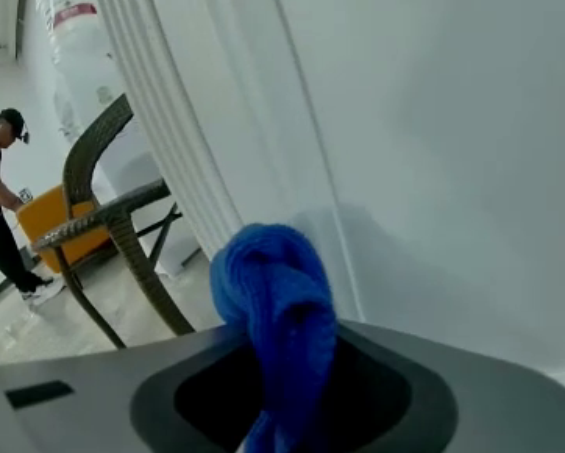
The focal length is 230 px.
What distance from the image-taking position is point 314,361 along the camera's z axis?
3.19 inches

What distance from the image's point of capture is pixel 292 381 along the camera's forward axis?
8.3 centimetres

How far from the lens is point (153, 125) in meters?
0.109

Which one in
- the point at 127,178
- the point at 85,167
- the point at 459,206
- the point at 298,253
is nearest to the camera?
the point at 459,206

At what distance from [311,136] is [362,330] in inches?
2.90

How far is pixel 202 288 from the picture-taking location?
2.637 ft

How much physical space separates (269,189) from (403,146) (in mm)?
55

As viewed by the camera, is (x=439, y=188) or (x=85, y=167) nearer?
(x=439, y=188)

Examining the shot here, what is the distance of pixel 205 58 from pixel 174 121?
0.036 meters

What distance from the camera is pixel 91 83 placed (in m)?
0.650

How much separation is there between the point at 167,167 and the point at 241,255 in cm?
7.5

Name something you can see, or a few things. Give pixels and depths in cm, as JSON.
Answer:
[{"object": "bunched blue cloth", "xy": [275, 296], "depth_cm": 8.2}, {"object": "white cabinet panel", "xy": [501, 92], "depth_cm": 4.0}]

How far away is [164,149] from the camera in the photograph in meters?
0.116

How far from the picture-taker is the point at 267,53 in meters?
0.064

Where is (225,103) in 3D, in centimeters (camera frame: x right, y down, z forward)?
(-2.2, -4.6, 8.2)

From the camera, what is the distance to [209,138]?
0.314 ft

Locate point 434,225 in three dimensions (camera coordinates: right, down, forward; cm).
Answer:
(5.2, 0.0, 7.2)

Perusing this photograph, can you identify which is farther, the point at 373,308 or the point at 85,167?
the point at 85,167
